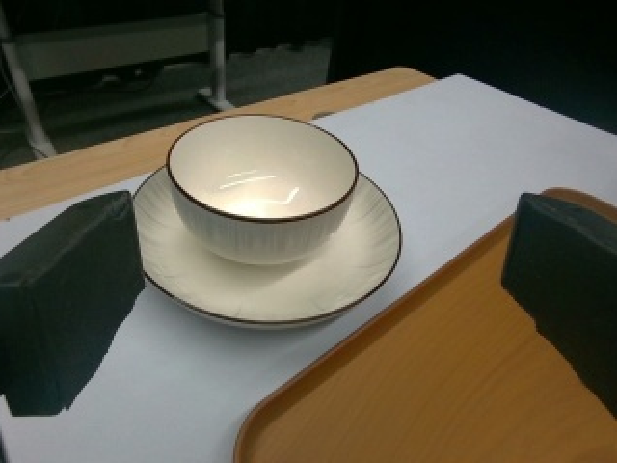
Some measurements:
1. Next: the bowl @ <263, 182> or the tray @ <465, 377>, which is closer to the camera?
the tray
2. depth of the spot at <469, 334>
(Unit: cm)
25.9 centimeters
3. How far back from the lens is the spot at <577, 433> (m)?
0.219 meters
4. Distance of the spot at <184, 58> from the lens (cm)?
216.4 centimeters
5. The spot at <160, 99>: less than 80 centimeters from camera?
no
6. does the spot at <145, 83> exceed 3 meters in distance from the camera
no
